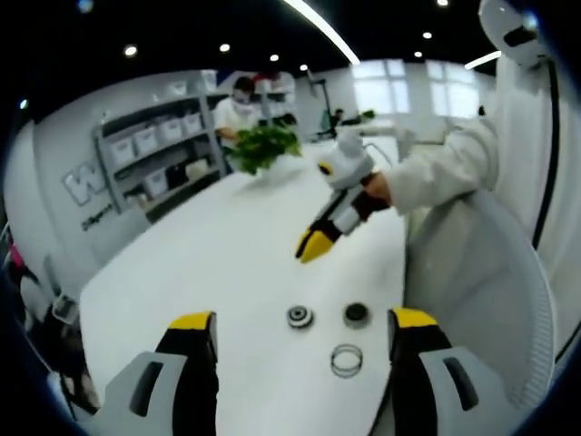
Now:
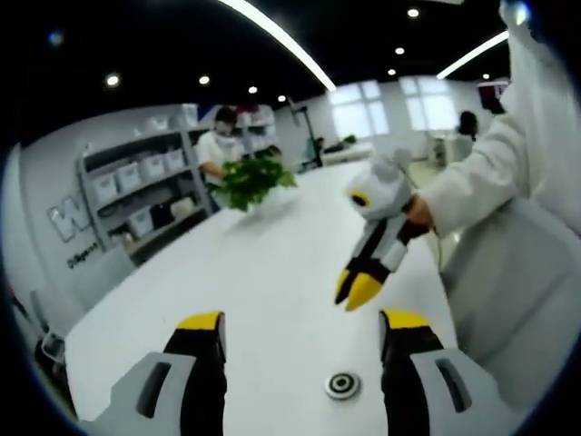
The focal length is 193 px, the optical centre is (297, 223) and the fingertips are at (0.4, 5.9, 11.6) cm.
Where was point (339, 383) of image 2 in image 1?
[295, 314]
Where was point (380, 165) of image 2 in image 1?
[347, 142]
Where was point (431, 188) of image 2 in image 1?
[395, 170]
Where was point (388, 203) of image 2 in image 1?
[348, 176]
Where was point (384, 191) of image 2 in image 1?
[346, 164]
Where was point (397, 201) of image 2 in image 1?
[356, 174]
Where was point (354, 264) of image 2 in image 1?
[315, 225]
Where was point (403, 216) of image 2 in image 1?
[360, 188]
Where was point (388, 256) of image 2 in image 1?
[341, 219]
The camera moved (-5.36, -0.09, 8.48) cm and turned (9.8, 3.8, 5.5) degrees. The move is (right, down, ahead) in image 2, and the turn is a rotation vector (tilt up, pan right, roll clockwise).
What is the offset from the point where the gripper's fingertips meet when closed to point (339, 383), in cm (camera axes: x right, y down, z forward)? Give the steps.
Same point in image 1: (295, 314)
Lens distortion: too large to triangulate
Estimated depth ≈ 16.7 cm
Right of the camera ≈ 5.0 cm
Down from the camera ≈ 19.1 cm
From the fingertips = (right, down, depth) - fingertips = (5.0, 19.1, 16.7) - (0.4, 5.9, 11.6) = (4.6, 13.2, 5.1) cm
Between the fingers? no
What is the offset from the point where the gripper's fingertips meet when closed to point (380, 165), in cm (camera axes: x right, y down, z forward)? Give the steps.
Same point in image 1: (347, 142)
Lens distortion: too large to triangulate
Estimated depth ≈ 20.7 cm
Right of the camera ≈ 9.9 cm
Down from the camera ≈ -6.8 cm
From the fingertips = (right, down, depth) - fingertips = (9.9, -6.8, 20.7) - (0.4, 5.9, 11.6) = (9.5, -12.7, 9.1) cm
Between the fingers? no
